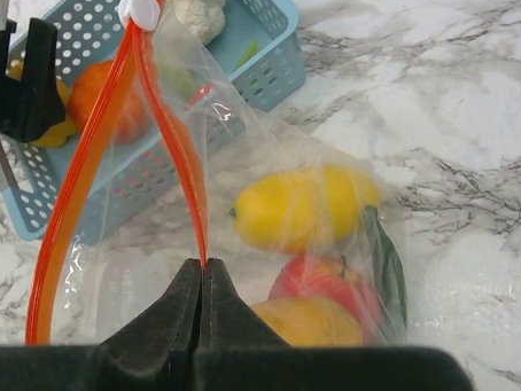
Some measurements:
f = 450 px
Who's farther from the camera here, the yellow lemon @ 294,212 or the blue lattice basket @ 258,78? Farther: the blue lattice basket
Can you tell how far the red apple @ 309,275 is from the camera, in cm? Its depth is about 29.6 cm.
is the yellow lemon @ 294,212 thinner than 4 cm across no
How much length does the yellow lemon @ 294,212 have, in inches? It comes to about 4.2 in.
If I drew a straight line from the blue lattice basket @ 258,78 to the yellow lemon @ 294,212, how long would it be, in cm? It comes to 12.9 cm.
